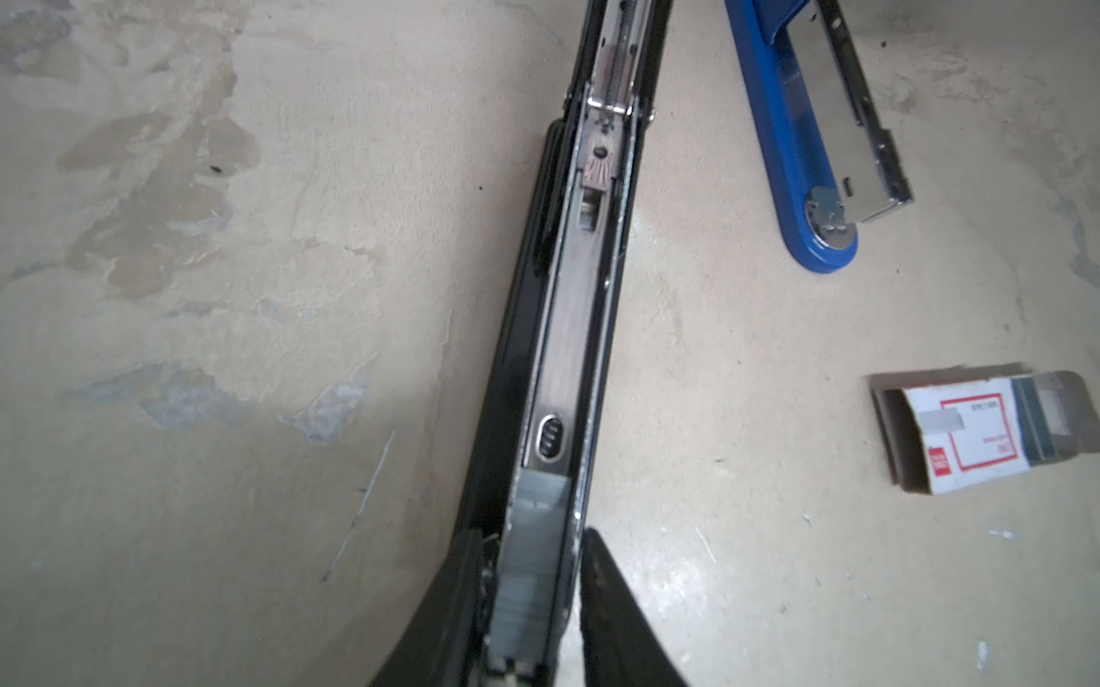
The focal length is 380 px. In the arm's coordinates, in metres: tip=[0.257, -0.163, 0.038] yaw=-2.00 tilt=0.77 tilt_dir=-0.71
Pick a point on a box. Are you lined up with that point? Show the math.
Box: pixel (975, 425)
Where the gripper would land, going straight down: (524, 554)
Error right in the image ≈ 0.204 m
Error up in the image ≈ 0.030 m
Image right, in the arm's axes = (cos(yaw), sin(yaw)) = (cos(-2.00), sin(-2.00)) = (-0.416, -0.909)
Image up, in the arm's axes = (-sin(yaw), cos(yaw)) = (0.909, -0.416)
Move = error right × image right + error up × image up = 0.204 × (-0.416, -0.909) + 0.030 × (0.909, -0.416) = (-0.058, -0.198) m
Target = tip + move = (0.257, -0.163) + (-0.058, -0.198) = (0.199, -0.361) m
Length of the move = √((-0.058)² + (-0.198)²) = 0.206 m
Lined up (within 0.02 m)? 0.206 ≥ 0.02, so no
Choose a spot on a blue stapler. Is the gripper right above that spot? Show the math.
Blue stapler: pixel (831, 153)
Where the gripper would land, going straight down: (524, 554)
Error right in the image ≈ 0.133 m
Error up in the image ≈ 0.132 m
Image right, in the arm's axes = (cos(yaw), sin(yaw)) = (cos(-2.00), sin(-2.00)) = (-0.416, -0.909)
Image up, in the arm's axes = (-sin(yaw), cos(yaw)) = (0.909, -0.416)
Move = error right × image right + error up × image up = 0.133 × (-0.416, -0.909) + 0.132 × (0.909, -0.416) = (0.065, -0.176) m
Target = tip + move = (0.257, -0.163) + (0.065, -0.176) = (0.322, -0.339) m
Length of the move = √(0.065² + (-0.176)²) = 0.188 m
Lined up (within 0.02 m)? 0.188 ≥ 0.02, so no
